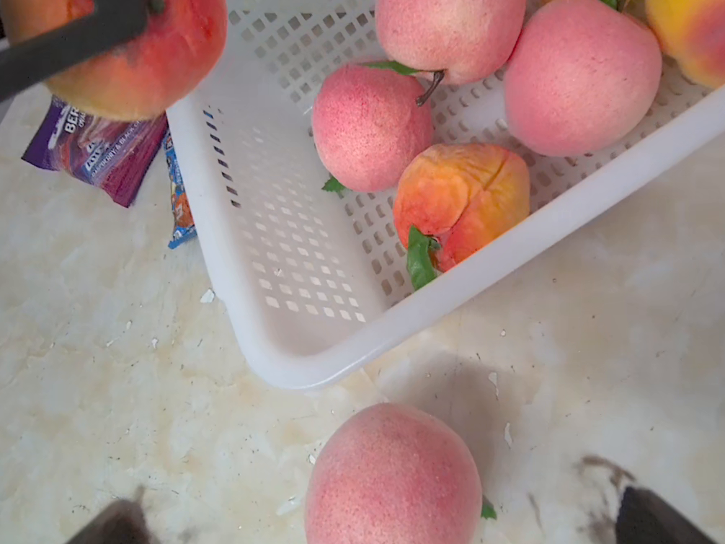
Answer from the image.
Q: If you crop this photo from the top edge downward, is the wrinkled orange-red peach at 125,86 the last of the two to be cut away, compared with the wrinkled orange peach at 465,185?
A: no
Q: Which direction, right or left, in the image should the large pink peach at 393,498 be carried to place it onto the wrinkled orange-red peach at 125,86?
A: left
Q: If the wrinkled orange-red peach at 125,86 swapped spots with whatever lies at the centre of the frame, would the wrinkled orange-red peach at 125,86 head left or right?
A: right
